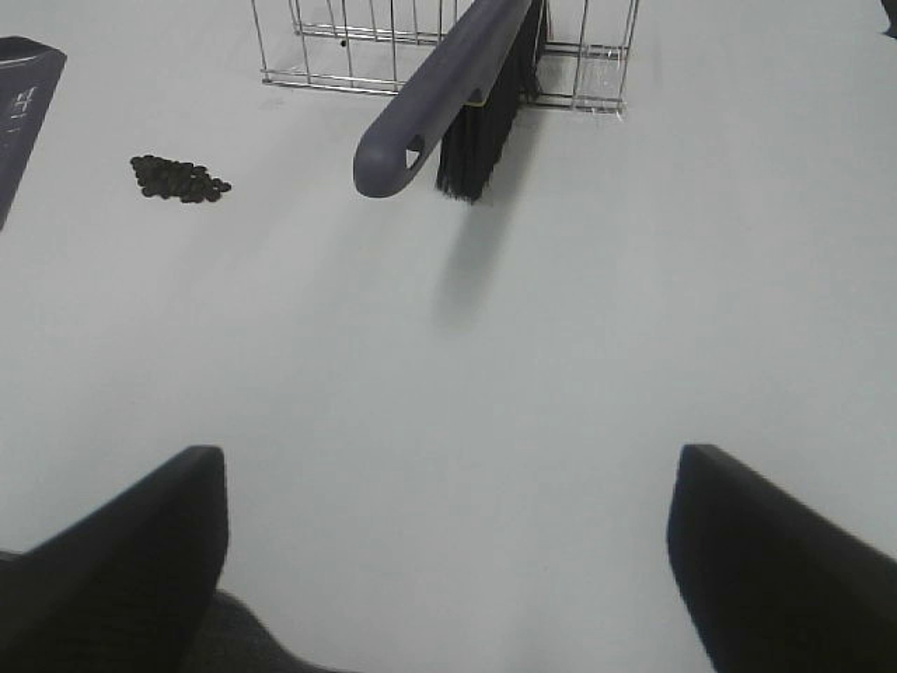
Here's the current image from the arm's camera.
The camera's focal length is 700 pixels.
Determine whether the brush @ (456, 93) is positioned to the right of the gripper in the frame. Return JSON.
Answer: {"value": true}
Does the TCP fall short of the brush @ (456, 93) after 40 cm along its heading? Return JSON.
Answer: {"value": false}
